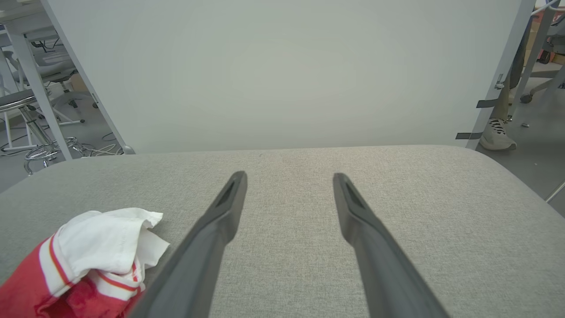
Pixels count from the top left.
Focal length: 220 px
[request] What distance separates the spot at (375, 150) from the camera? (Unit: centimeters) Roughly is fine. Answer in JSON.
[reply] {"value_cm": 45}
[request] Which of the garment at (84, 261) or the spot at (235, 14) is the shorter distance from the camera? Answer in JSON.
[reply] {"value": "garment at (84, 261)"}
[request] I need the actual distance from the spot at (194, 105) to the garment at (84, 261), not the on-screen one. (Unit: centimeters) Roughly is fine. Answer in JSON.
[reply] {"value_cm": 57}
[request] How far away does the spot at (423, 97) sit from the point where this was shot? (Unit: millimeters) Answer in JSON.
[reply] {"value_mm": 560}
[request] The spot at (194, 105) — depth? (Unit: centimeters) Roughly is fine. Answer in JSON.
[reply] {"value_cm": 69}
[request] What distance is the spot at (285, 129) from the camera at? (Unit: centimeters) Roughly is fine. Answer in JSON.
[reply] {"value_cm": 68}
